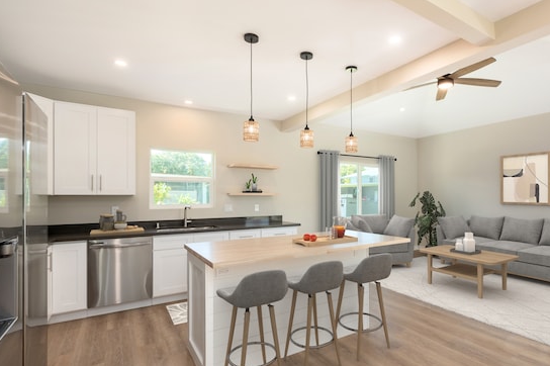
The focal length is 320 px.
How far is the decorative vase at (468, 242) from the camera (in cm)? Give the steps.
Endpoints: (468, 231), (470, 252)
Real span ≈ 31.4 cm
Apparent span = √((470 − 468)² + (252 − 231)²) = 21 px
Depth = focal length × real span / apparent span = 320 × 31.4 / 21 = 478.5 cm
